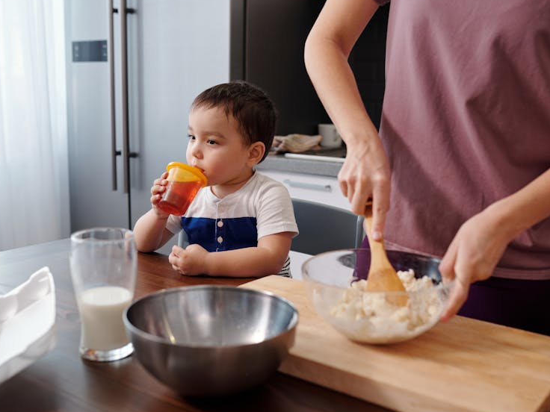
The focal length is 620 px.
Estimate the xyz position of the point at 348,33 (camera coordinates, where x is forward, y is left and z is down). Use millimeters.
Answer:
(1133, -135, -318)

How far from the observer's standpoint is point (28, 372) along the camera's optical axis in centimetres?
73

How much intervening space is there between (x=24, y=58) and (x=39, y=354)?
2.53 m

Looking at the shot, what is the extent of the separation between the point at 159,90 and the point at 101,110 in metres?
0.41

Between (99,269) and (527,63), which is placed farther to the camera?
(527,63)

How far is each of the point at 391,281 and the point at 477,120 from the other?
325 mm

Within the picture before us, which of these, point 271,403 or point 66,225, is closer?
point 271,403

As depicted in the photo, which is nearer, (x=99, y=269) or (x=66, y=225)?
(x=99, y=269)

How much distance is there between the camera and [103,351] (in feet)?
2.51

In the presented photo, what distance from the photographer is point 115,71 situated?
2.89 m

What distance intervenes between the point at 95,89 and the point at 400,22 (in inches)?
88.4

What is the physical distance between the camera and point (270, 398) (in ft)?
2.26

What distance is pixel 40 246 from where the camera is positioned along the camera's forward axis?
133 centimetres

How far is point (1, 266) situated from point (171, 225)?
0.40m

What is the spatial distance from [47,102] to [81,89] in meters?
0.17

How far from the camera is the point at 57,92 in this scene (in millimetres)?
3150

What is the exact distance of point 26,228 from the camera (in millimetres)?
3063

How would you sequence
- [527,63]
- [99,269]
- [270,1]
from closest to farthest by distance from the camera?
[99,269]
[527,63]
[270,1]

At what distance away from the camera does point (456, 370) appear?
2.41 ft

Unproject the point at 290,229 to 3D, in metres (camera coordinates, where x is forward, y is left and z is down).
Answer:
(1.35, -0.03, 0.05)

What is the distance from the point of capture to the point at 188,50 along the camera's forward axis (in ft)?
8.70

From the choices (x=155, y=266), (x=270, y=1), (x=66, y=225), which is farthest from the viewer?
(x=66, y=225)

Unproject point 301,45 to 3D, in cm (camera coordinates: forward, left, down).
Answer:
(296, -13, -77)
